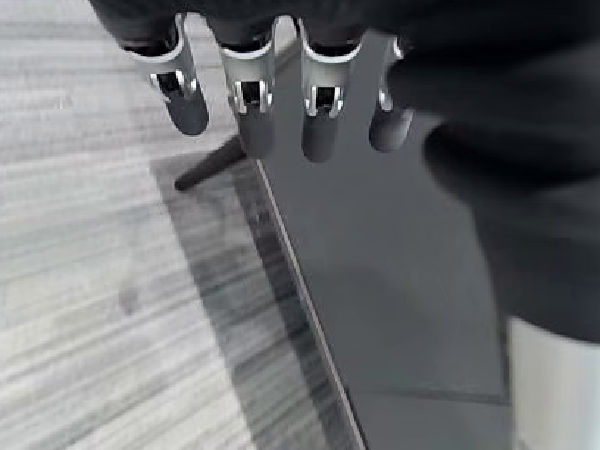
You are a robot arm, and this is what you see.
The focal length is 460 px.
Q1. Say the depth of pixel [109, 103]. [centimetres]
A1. 67.3 centimetres, roughly.

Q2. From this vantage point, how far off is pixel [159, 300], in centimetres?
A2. Somewhere near 65.6 centimetres.

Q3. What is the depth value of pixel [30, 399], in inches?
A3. Roughly 20.9 inches.

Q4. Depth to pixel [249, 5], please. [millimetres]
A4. About 78 millimetres from the camera.

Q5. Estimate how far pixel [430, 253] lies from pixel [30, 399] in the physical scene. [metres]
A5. Somewhere around 0.477 metres.

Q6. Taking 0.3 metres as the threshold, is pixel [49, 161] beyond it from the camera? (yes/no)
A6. yes

